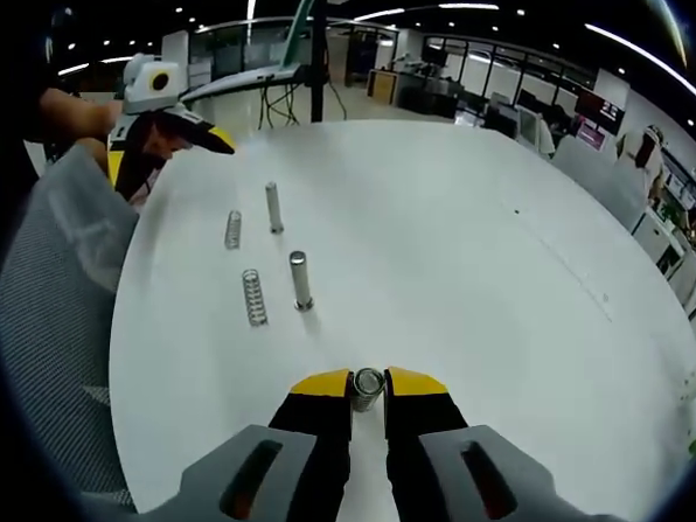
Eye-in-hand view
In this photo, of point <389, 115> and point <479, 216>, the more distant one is point <389, 115>.
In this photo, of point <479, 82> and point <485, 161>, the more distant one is point <479, 82>.
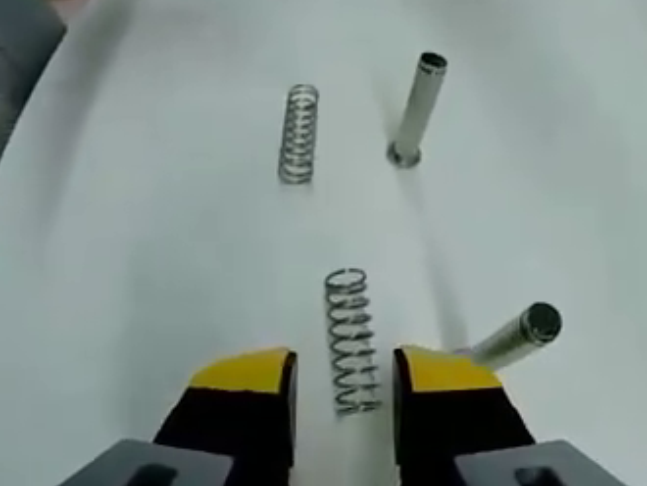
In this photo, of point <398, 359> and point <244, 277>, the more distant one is point <244, 277>.
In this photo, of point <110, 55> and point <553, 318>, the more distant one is point <110, 55>.
